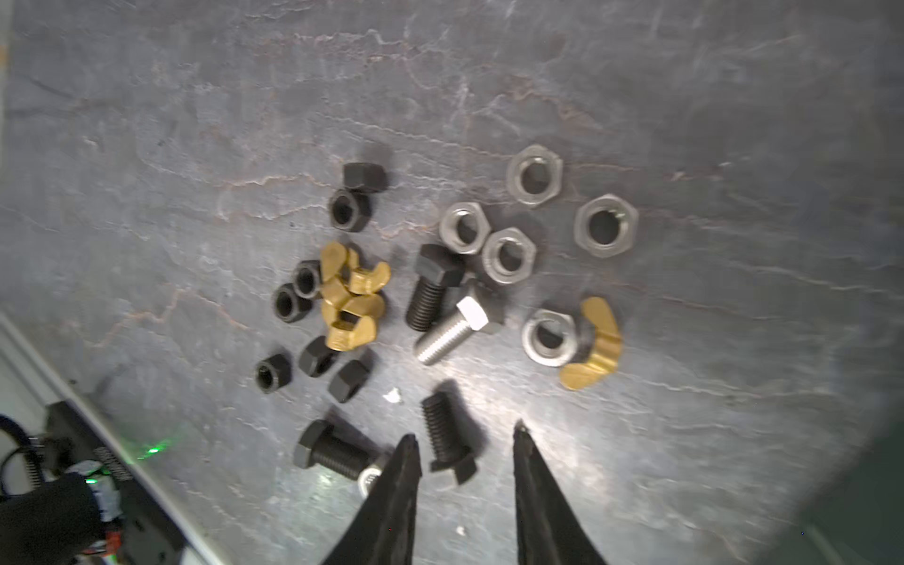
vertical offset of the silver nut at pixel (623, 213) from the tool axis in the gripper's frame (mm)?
50 mm up.

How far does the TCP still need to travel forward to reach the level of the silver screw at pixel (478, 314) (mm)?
60 mm.

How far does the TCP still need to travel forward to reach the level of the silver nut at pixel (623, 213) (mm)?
69 mm.

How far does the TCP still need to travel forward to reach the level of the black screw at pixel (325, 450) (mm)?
66 mm.

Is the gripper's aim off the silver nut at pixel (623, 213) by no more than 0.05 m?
No.

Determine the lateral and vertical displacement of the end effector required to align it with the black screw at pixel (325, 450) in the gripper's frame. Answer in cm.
9 cm left, 9 cm down.

